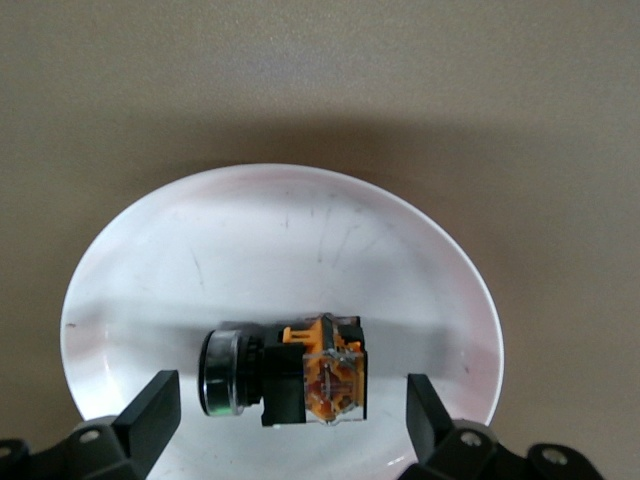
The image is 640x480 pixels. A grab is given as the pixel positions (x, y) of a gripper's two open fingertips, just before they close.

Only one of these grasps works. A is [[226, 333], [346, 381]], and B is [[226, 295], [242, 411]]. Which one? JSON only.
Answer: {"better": "B", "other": "too_narrow"}

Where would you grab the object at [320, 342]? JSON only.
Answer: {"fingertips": [[186, 352], [385, 381]]}

